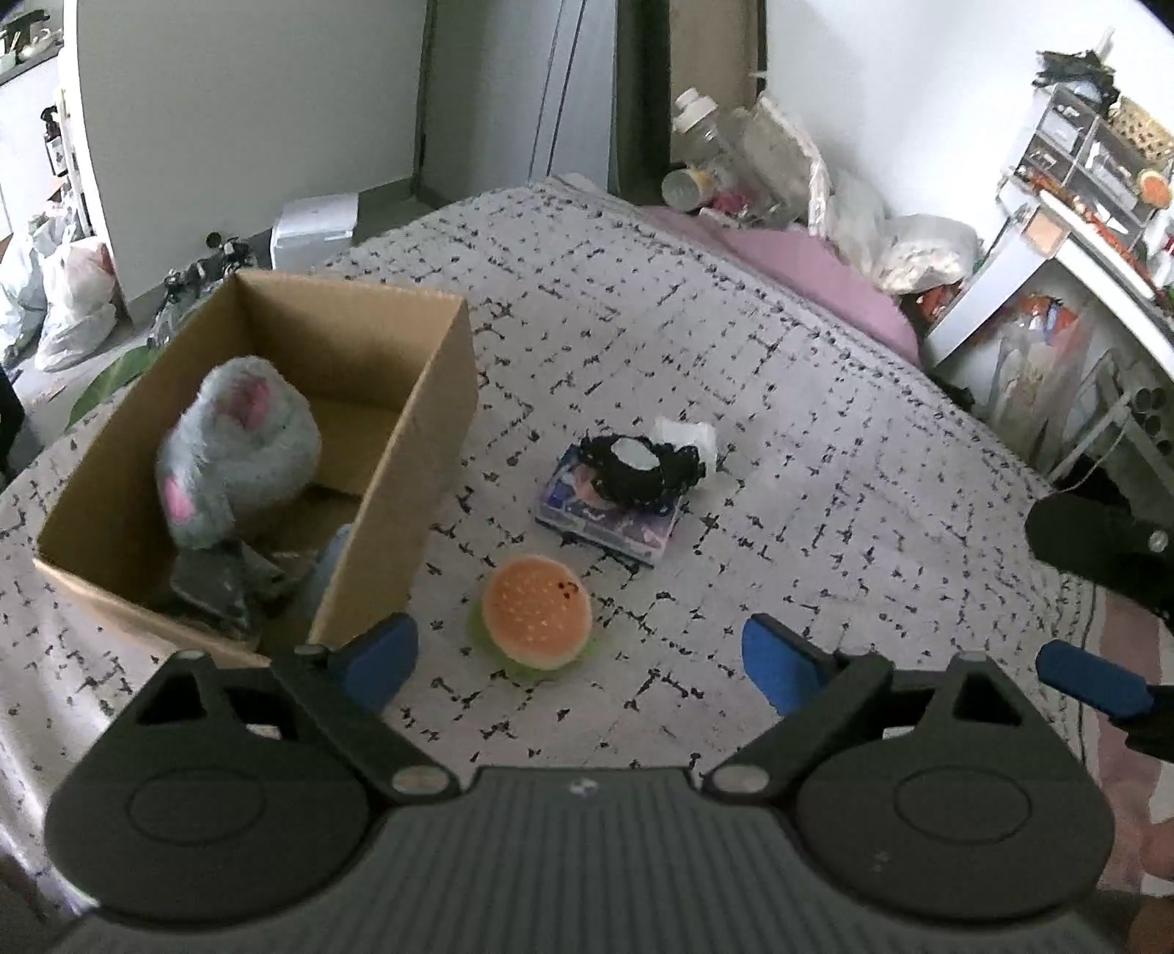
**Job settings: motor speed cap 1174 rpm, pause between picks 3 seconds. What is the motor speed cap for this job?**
1174 rpm

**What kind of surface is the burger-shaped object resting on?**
It is resting on a pale cloth covered in small dark marks.

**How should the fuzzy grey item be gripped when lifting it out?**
Gently, by its soft body

**distance camera the object near (608, 513)
A rough figure will do.**
28 cm

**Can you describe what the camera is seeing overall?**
A gripper with blue-tipped fingers is held over a fabric-covered surface in a cluttered room. An open cardboard box with a fuzzy grey and pink item inside is on the left, and a burger-shaped object and a small pile topped by something black and white are near the middle. Plastic bags, clear containers and a white desk can be seen in the background.

